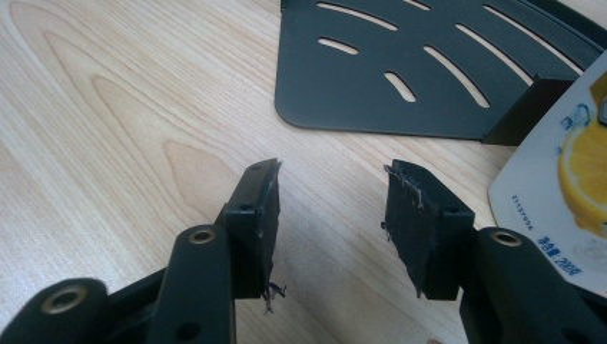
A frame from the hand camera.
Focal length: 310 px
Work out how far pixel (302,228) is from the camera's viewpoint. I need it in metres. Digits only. 0.119
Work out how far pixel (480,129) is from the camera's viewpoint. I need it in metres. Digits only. 0.154
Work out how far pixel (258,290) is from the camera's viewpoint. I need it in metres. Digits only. 0.075
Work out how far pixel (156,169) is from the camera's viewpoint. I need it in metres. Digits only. 0.128
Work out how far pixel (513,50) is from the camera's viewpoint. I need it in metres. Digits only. 0.195
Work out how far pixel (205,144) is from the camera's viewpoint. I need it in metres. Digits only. 0.138
